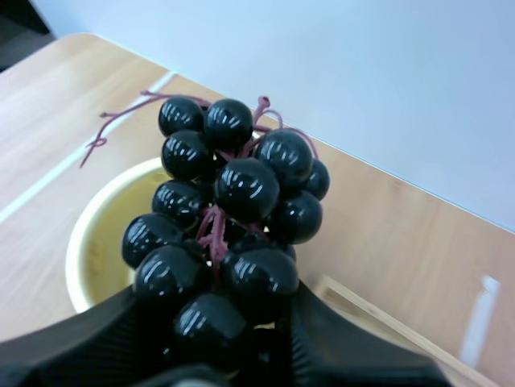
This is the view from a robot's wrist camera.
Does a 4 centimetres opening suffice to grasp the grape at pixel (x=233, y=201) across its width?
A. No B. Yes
B. Yes
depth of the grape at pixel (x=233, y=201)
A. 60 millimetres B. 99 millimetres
B. 99 millimetres
